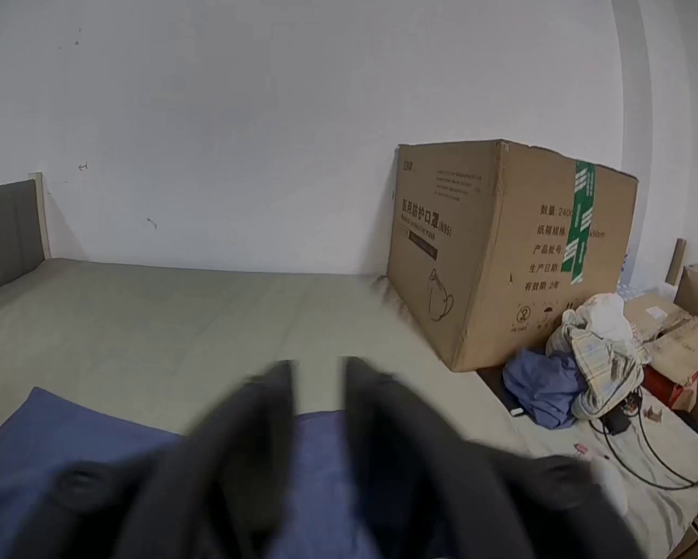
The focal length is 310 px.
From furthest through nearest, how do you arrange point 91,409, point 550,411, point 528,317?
point 528,317 → point 550,411 → point 91,409

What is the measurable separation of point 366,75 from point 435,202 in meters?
0.559

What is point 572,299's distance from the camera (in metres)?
0.647

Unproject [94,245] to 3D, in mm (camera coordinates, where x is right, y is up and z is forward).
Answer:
(-1052, 100, 977)

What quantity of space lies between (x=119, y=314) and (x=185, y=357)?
289 mm

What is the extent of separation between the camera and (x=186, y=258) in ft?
3.502

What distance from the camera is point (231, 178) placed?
0.984 meters

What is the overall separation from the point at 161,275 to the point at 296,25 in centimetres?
102.3

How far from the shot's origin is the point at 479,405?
557 mm

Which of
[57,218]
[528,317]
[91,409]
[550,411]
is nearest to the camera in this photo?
[91,409]

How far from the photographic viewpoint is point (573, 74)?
1008mm

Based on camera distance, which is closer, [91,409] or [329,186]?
[91,409]

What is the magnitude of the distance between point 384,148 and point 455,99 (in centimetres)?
35.8

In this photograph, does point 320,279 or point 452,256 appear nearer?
point 452,256

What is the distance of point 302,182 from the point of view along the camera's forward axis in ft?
3.390

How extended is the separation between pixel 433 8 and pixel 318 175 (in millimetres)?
824

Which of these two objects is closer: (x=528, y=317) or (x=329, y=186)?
(x=528, y=317)

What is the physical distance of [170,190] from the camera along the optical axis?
3.146ft

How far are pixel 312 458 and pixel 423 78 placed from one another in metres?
1.184

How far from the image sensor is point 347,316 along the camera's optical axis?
0.867m

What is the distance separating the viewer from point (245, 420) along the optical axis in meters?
0.072

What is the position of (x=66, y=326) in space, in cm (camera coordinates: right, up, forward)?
(-72.4, -16.1, 56.8)

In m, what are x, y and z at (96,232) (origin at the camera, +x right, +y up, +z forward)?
(-1.033, 0.152, 0.958)
